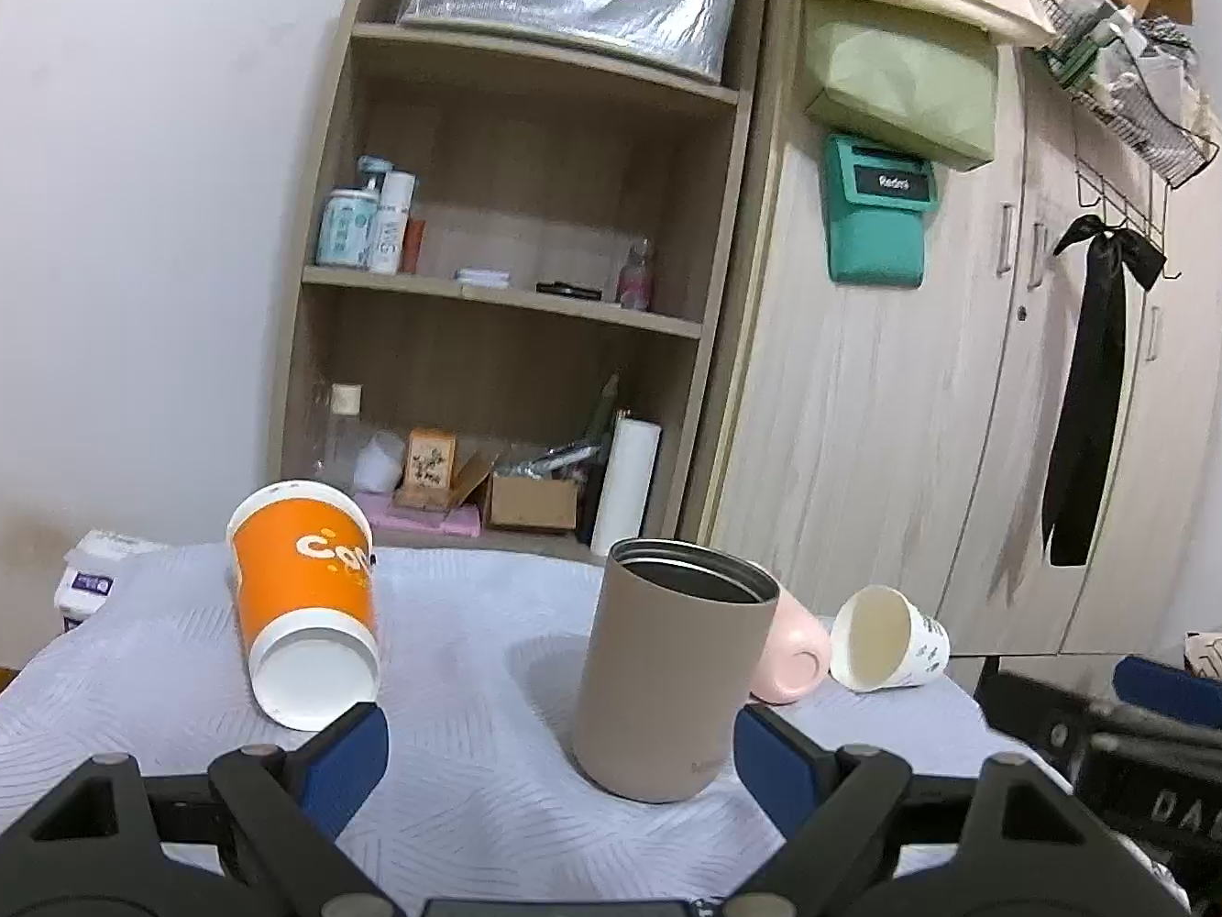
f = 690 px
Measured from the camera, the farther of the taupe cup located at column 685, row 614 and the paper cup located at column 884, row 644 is the paper cup.
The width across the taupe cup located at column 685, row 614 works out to 2.8 inches.
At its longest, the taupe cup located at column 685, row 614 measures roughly 4.7 inches.
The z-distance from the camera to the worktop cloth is 10.8 inches.
